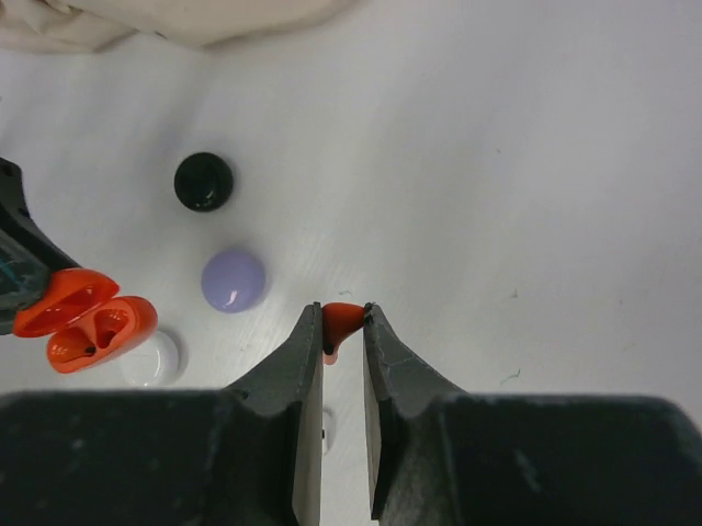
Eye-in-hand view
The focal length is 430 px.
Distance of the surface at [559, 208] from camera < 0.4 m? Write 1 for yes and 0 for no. 1
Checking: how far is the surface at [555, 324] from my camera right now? 0.303 m
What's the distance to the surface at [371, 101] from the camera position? 0.336 m
